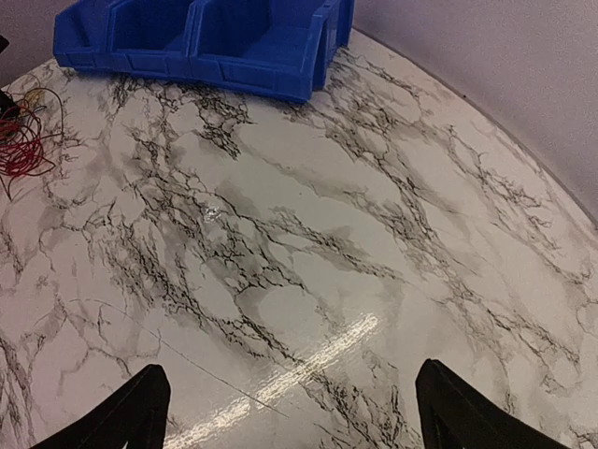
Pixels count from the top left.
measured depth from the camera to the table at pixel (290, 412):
20cm.
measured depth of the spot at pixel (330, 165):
32cm.
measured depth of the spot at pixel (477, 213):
29cm.
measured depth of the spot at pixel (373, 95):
38cm.
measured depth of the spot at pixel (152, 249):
27cm.
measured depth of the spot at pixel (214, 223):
28cm.
